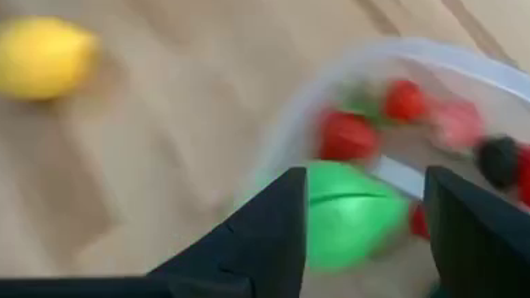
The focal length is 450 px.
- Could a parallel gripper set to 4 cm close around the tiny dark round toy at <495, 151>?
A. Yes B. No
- A.
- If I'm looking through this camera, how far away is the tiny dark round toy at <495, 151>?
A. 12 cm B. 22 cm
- B.
